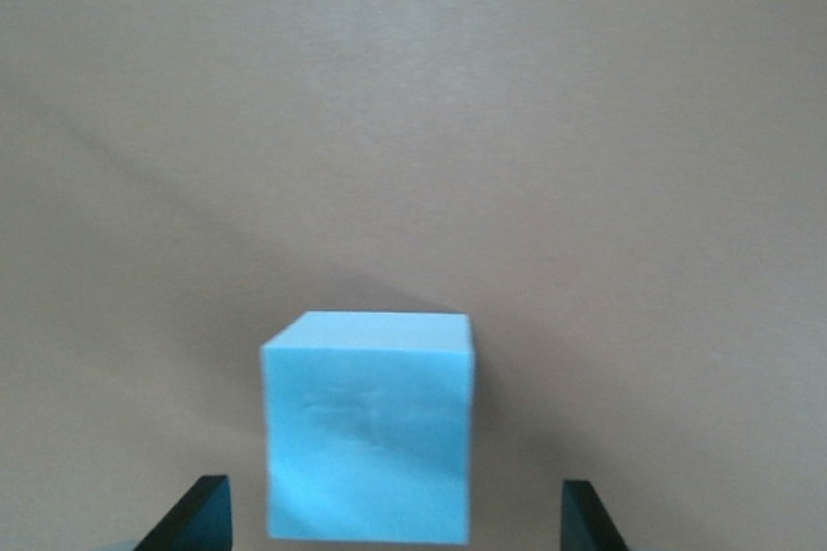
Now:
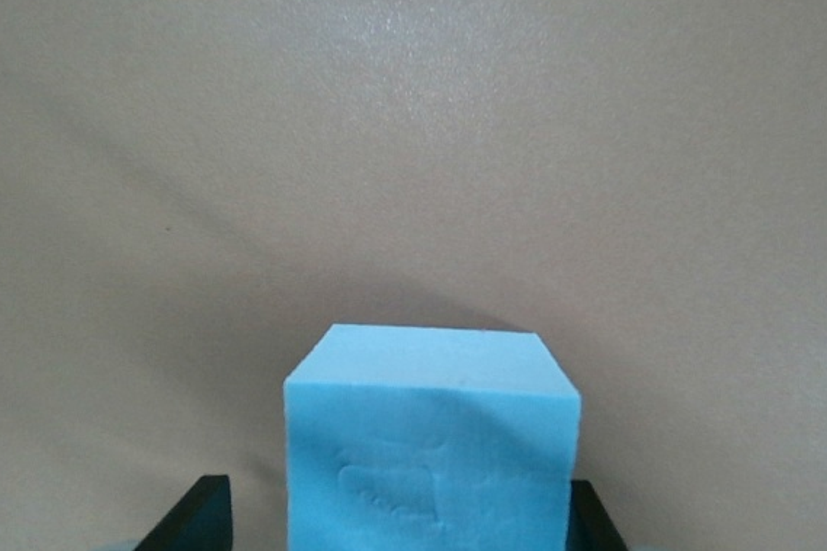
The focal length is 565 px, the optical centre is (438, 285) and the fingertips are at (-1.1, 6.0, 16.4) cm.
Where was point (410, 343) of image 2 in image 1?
[364, 323]
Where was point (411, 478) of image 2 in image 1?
[356, 414]
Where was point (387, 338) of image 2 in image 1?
[348, 320]
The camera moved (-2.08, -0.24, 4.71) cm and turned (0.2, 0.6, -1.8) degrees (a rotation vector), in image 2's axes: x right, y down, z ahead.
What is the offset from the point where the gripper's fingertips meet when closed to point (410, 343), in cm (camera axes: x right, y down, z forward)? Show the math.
Match in image 1: (364, 323)
Lens distortion: small
With the camera's turn undone = (364, 323) rotated by (-0.2, -0.6, 1.8) degrees = (357, 323)
Parallax in x = 357 - 410 = -53 px
Pixels from centre = 357 - 438 = -81 px
Depth = (focal length * move right - pixels from centre * move ahead) / parallax = (565 * (-2.08) - (-81) * 4.71) / (-53) = (-1175.2 - (-381.51)) / (-53) = -793.69 / (-53) = 15.0 cm
Right of the camera = (x - centre x) * depth / focal length = (410 - 438) * 15.0 / 565 = -0.7 cm
Down from the camera = (y - centre y) * depth / focal length = (343 - 285) * 15.0 / 565 = 1.5 cm
From the fingertips = (right, down, depth) - fingertips = (-0.7, 1.5, 15.0) - (-1.1, 6.0, 16.4) = (0.4, -4.5, -1.4) cm
Would the fingertips close on that exact spot? no
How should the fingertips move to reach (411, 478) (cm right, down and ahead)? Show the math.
Match in image 1: (356, 414)
Lens distortion: small
With the camera's turn undone = (356, 414) rotated by (-0.2, -0.6, 1.8) degrees = (346, 414)
Parallax in x = 346 - 411 = -65 px
Pixels from centre = 346 - 438 = -92 px
Depth = (focal length * move right - pixels from centre * move ahead) / parallax = (565 * (-2.08) - (-92) * 4.71) / (-65) = (-1175.2 - (-433.32)) / (-65) = -741.88 / (-65) = 11.4 cm
Right of the camera = (x - centre x) * depth / focal length = (411 - 438) * 11.4 / 565 = -0.5 cm
Down from the camera = (y - centre y) * depth / focal length = (478 - 285) * 11.4 / 565 = 3.9 cm
From the fingertips = (right, down, depth) - fingertips = (-0.5, 3.9, 11.4) - (-1.1, 6.0, 16.4) = (0.6, -2.1, -5.0) cm
Would the fingertips close on that exact spot? no
